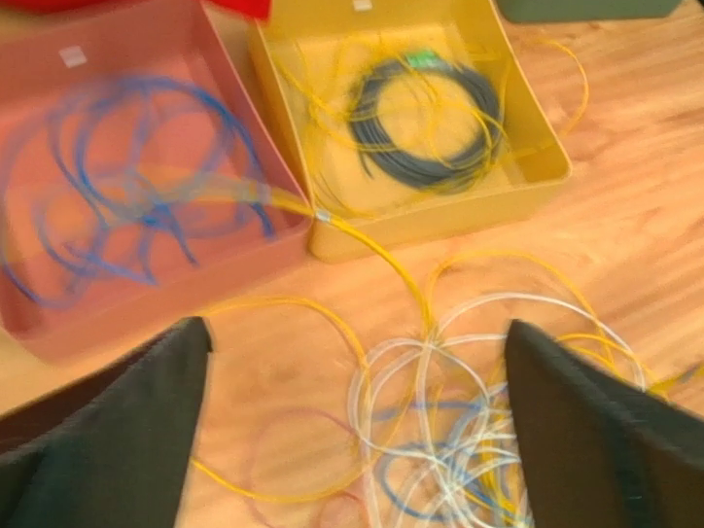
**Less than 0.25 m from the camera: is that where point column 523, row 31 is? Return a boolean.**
False

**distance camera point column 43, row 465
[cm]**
7.2

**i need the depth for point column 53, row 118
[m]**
0.450

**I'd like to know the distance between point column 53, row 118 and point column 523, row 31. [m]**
0.393

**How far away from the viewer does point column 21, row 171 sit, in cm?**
43.0

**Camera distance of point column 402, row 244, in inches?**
17.6

